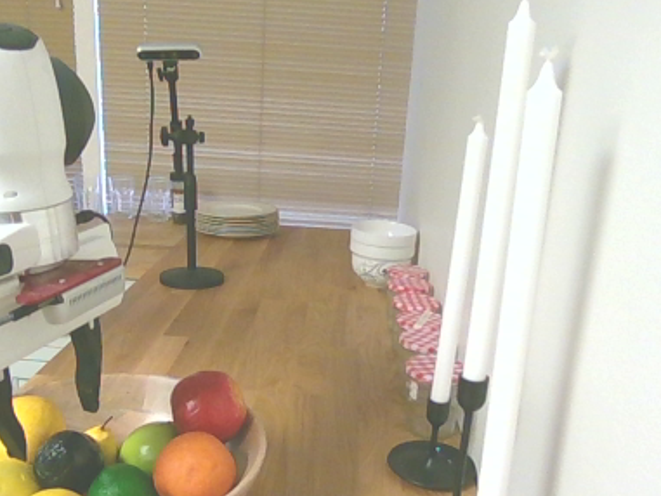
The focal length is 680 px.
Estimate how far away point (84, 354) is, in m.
0.64
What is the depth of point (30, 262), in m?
0.53
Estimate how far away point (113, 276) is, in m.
0.64
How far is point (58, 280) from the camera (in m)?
0.58
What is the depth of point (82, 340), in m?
0.63
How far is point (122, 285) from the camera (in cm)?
65.7
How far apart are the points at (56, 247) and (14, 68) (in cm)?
13.5
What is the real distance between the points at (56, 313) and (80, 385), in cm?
9.9
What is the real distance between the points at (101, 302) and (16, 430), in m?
0.14
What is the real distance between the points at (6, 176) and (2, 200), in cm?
1.8
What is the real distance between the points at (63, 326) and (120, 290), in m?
0.08
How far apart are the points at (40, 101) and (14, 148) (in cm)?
4.0
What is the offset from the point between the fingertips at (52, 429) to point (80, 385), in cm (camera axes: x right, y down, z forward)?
1.9, -3.8, 2.3
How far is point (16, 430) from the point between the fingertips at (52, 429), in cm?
5.6
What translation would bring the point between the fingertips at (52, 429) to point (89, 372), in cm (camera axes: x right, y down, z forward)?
3.0, -5.2, 1.4
